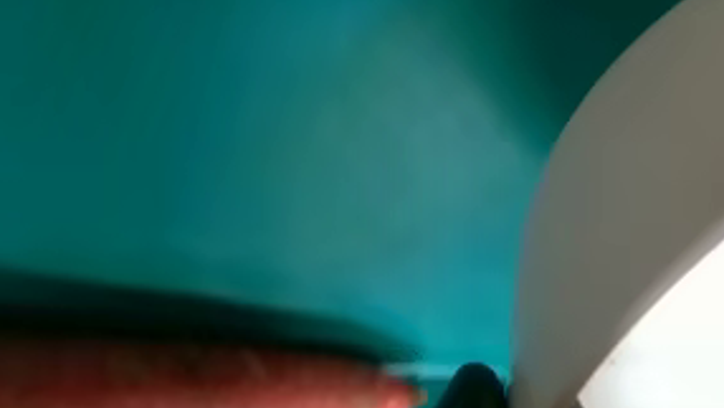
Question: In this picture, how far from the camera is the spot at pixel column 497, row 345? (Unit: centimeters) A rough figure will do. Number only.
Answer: 18

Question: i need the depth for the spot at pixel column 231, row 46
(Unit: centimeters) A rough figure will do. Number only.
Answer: 14

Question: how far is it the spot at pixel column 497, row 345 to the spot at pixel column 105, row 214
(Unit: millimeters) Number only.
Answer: 83

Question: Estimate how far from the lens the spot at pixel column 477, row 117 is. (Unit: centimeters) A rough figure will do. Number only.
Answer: 14

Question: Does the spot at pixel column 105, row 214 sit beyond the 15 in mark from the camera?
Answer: no

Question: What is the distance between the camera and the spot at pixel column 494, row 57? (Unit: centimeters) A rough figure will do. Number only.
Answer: 14

